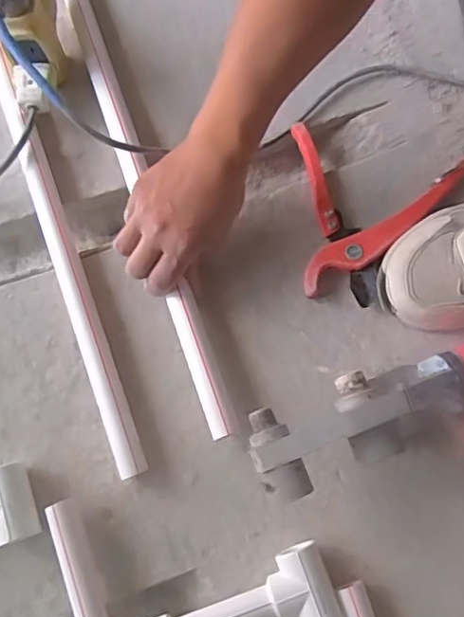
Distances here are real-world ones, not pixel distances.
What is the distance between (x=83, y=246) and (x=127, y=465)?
0.241 metres

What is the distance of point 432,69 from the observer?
2.016ft

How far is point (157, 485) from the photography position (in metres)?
0.503

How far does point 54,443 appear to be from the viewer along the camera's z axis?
0.517m

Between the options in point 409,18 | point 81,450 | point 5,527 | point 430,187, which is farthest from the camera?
point 409,18

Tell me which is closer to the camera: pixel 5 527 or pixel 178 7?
pixel 5 527

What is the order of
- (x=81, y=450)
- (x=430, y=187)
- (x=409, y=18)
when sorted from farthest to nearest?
1. (x=409, y=18)
2. (x=430, y=187)
3. (x=81, y=450)

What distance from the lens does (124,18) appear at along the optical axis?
0.627m

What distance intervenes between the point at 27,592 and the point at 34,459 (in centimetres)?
11.1

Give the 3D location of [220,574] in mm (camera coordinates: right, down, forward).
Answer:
(-10, 231, 482)

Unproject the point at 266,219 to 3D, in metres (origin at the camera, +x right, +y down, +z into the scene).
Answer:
(0.035, -0.090, 0.570)

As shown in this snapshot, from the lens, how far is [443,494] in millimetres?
496

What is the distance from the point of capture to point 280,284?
1.815ft

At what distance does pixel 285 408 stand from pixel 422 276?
0.172 meters

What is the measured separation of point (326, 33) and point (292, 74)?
0.125 feet

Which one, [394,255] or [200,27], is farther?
[200,27]

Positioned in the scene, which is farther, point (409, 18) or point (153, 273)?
point (409, 18)

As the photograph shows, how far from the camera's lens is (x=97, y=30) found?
0.614 metres

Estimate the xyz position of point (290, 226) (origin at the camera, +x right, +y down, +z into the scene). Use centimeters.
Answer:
(5.9, -8.2, 56.6)

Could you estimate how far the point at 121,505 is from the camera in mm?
501

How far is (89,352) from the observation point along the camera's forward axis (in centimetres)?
53.1

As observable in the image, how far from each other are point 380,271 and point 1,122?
42.6 centimetres

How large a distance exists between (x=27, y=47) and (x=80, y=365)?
0.312 metres
